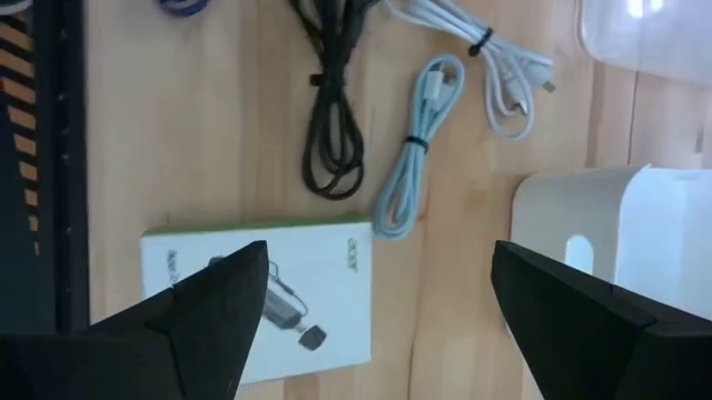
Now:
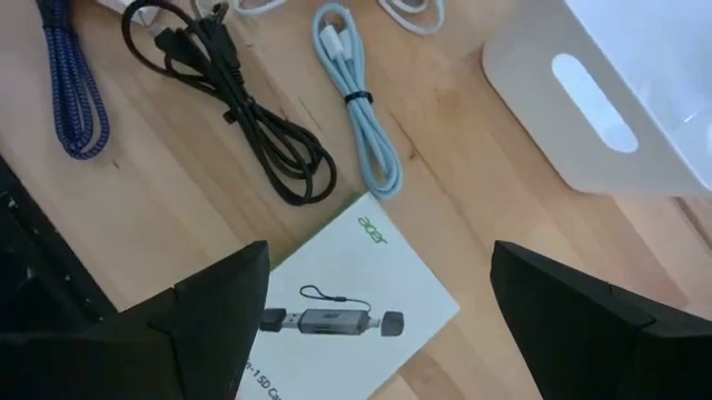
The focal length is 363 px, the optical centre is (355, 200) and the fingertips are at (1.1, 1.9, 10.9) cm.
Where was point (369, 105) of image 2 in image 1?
[422, 155]
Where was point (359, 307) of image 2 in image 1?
[298, 307]
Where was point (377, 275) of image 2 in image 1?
[331, 292]
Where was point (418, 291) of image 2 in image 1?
[350, 326]
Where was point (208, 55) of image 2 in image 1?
[342, 22]
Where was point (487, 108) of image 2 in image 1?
[496, 224]
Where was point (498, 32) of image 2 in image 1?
[546, 175]
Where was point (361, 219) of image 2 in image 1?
[351, 239]
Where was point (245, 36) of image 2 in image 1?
[372, 21]
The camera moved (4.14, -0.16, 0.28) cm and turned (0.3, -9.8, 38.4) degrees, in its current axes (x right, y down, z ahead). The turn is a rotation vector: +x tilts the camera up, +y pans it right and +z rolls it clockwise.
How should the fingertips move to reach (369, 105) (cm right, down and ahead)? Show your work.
Match in image 1: (422, 155)
Lens distortion: small
Corrected for the turn = (422, 155) rotated by (-0.3, 9.8, -38.4) degrees = (440, 102)
Disparity in x = 440 - 369 = 71 px
Pixels from centre = 440 - 355 = 85 px
Depth = (focal length * move right - pixels from centre * move ahead) / disparity = (363 * 4.14 - 85 * 0.28) / 71 = (1502.82 - 23.8) / 71 = 1479.02 / 71 = 20.8 cm
Right of the camera = (x - centre x) * depth / focal length = (369 - 355) * 20.8 / 363 = 0.8 cm
Down from the camera = (y - centre y) * depth / focal length = (105 - 200) * 20.8 / 363 = -5.4 cm
Offset = (right, down, depth) - fingertips = (0.8, -5.4, 20.8) - (1.1, 1.9, 10.9) = (-0.3, -7.3, 9.9) cm
Between the fingers? no
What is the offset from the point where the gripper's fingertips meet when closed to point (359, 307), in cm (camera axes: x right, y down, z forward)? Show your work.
Match in image 1: (298, 307)
Lens distortion: small
Corrected for the turn = (298, 307) rotated by (-0.3, 9.8, -38.4) degrees = (436, 302)
Disparity in x = 436 - 359 = 77 px
Pixels from centre = 436 - 355 = 81 px
Depth = (focal length * move right - pixels from centre * move ahead) / disparity = (363 * 4.14 - 81 * 0.28) / 77 = (1502.82 - 22.68) / 77 = 1480.14 / 77 = 19.2 cm
Right of the camera = (x - centre x) * depth / focal length = (359 - 355) * 19.2 / 363 = 0.2 cm
Down from the camera = (y - centre y) * depth / focal length = (307 - 200) * 19.2 / 363 = 5.7 cm
Offset = (right, down, depth) - fingertips = (0.2, 5.7, 19.2) - (1.1, 1.9, 10.9) = (-0.9, 3.8, 8.3) cm
Between the fingers? no
